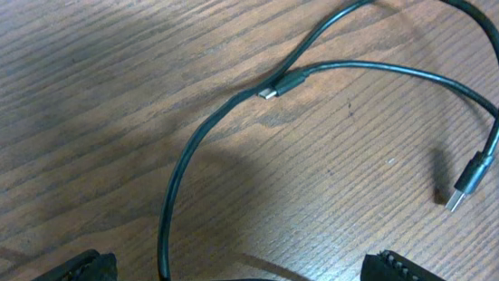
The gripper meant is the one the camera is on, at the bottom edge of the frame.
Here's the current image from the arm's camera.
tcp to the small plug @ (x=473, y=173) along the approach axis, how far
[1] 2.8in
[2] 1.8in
1
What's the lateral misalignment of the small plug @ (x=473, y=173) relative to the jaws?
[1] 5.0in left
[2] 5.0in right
2
